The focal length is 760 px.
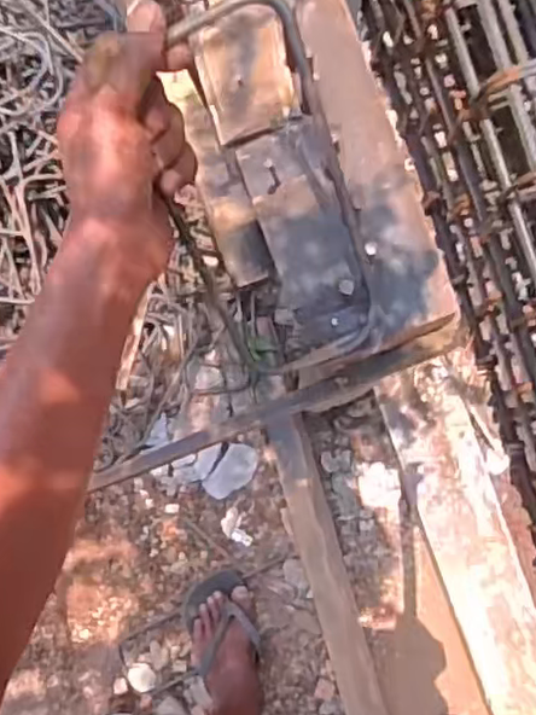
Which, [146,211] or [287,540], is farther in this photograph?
[287,540]

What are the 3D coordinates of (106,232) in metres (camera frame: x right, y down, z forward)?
(-0.089, -0.067, 0.420)

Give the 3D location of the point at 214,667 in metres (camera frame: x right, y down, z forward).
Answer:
(-0.093, 0.540, 1.267)

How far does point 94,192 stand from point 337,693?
1100mm

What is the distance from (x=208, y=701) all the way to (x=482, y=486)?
0.60 m

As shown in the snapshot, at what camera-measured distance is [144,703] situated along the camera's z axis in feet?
4.18

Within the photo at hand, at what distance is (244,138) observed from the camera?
0.64 m

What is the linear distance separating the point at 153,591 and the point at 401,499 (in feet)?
1.55

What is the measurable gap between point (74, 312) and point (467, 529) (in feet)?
3.37

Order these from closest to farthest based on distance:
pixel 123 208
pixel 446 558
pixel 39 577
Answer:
1. pixel 39 577
2. pixel 123 208
3. pixel 446 558

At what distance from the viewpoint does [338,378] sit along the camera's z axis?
27.83 inches

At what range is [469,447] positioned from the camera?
130.0cm

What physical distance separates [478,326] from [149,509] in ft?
2.11

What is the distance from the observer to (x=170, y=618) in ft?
4.26

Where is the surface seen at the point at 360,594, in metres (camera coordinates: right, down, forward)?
(0.162, 0.417, 1.308)

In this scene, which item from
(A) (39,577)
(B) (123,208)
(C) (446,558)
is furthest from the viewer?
(C) (446,558)

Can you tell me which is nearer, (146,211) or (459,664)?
(146,211)

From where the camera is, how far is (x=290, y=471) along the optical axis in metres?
1.33

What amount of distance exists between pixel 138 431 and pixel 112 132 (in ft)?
3.15

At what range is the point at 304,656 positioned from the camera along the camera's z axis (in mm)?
1305

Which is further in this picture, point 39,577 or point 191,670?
point 191,670

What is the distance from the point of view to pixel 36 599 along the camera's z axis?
0.36m

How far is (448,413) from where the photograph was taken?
51.76 inches
